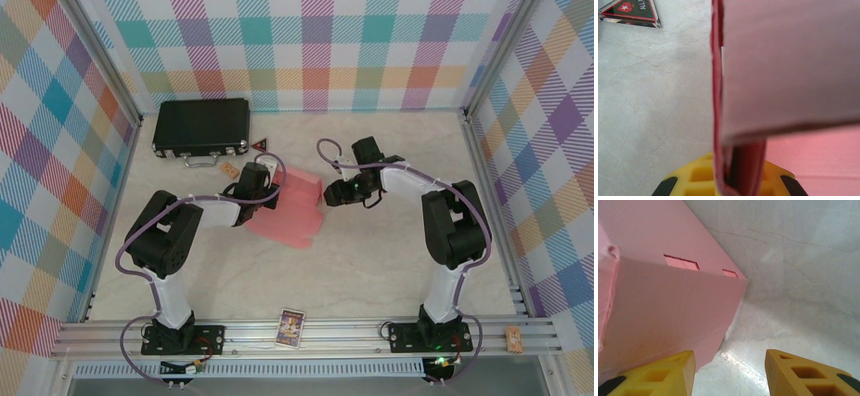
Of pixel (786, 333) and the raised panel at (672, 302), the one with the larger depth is pixel (786, 333).
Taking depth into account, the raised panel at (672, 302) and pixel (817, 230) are 10.9 centimetres apart.
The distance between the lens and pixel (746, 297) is 13.9 centimetres.
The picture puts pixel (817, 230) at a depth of 11.2 centimetres.
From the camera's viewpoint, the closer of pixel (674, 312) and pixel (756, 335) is pixel (674, 312).
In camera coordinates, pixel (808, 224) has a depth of 11.5 centimetres.
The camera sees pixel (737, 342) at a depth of 14.5 centimetres.
